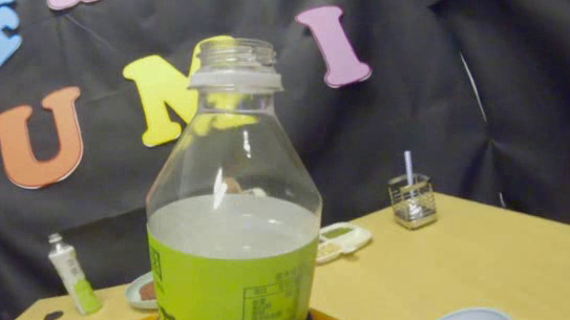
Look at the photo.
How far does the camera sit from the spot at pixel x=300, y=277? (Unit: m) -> Approx. 0.10 meters
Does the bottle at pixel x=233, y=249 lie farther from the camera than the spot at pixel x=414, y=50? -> Nope
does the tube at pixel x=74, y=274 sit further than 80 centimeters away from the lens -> Nope
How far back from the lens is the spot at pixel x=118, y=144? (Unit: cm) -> Approx. 83 centimeters
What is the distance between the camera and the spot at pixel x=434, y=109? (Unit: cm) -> Approx. 98 centimeters
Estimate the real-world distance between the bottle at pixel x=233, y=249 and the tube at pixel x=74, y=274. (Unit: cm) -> Approx. 66 centimeters
